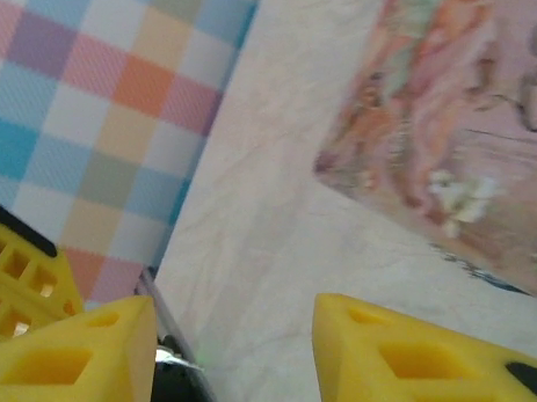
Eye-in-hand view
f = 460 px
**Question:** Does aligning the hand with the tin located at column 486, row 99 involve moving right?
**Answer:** yes

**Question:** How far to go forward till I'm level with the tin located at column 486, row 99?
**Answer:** 142 millimetres

